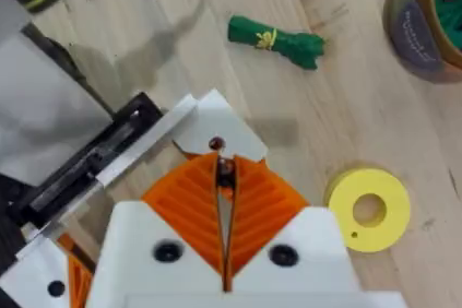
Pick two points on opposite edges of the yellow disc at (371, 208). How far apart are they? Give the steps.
Actual span ≈ 9.0 cm
Edges: (352, 169), (390, 245)
Span in pixels = sqrt((390 - 352)^2 + (245 - 169)^2) = 85 px
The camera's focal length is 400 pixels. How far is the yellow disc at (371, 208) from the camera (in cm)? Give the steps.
Depth = focal length * actual span / span in pixels = 400 * 9.0 / 85 = 42.4 cm
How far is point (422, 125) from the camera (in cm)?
43.4
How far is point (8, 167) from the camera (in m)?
0.18
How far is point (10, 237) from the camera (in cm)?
110.1
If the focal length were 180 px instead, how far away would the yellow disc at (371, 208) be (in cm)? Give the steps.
Depth = focal length * actual span / span in pixels = 180 * 9.0 / 85 = 19.1 cm
